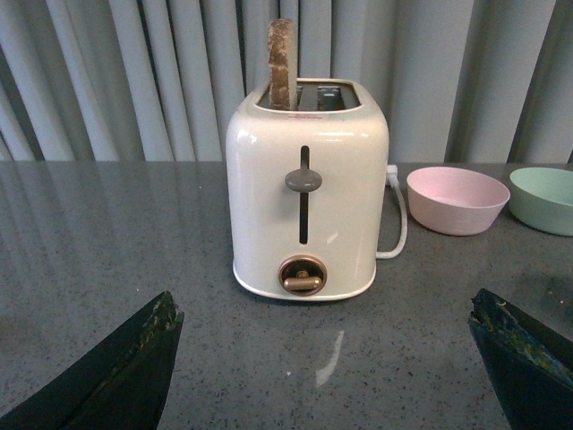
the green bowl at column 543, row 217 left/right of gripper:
right
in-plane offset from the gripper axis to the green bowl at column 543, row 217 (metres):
0.293 right, 0.134 down
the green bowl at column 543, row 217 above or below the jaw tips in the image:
above
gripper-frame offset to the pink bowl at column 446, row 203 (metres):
0.167 right, 0.110 down, 0.269 forward
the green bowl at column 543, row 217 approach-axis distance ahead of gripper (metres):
0.282
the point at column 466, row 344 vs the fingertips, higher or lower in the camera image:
lower
